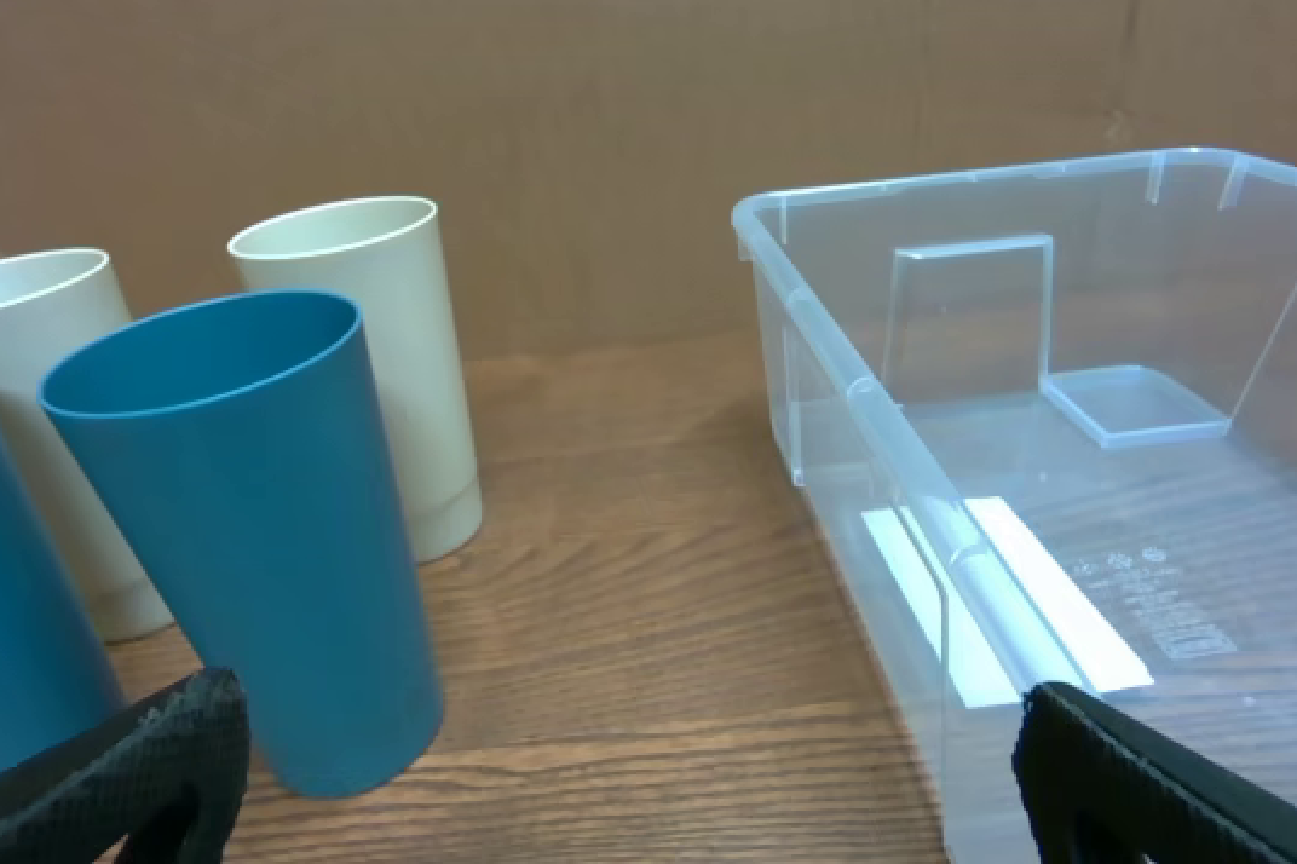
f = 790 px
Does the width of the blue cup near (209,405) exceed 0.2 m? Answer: No.
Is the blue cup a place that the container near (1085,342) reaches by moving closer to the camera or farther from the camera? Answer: closer
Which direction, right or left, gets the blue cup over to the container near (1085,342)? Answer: right
